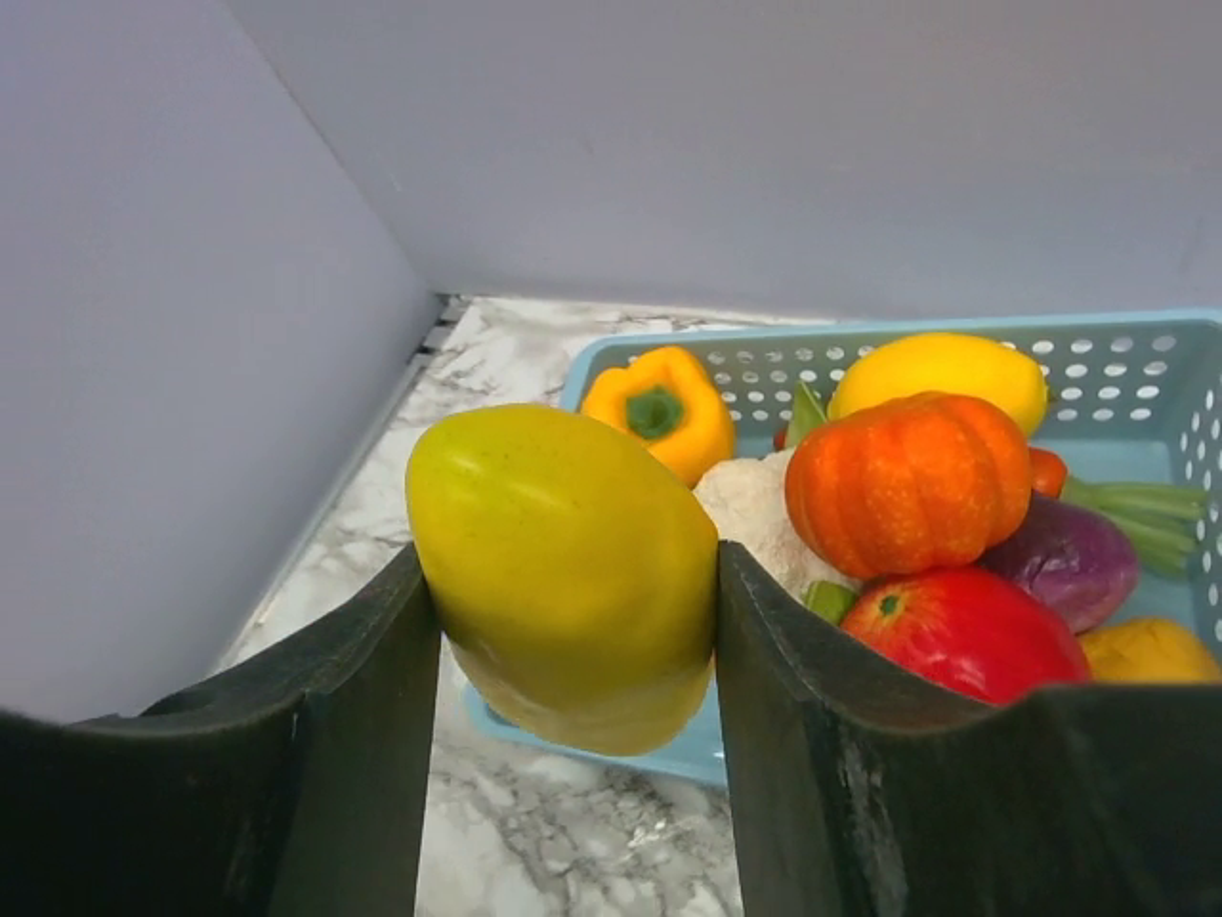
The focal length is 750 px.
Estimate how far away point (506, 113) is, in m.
0.443
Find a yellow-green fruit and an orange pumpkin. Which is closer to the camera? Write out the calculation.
Yellow-green fruit: pixel (566, 553), depth ≈ 11.5 cm
Orange pumpkin: pixel (909, 486), depth ≈ 23.6 cm
Compare the depths: 11.5 < 23.6
Closer to the camera: yellow-green fruit
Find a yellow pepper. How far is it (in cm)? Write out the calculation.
Position in the image: (663, 400)
Endpoints: (616, 369), (732, 449)
Size in pixels = √((732 - 616)² + (449 - 369)²) = 141 px
Real size ≈ 6.9 cm
Distance = focal length × real size / size in pixels = 750 × 6.9 / 141 = 36.7 cm
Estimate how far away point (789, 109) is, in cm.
36.3
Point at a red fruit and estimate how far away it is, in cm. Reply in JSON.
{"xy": [957, 625], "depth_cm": 23.2}
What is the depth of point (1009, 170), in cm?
34.2
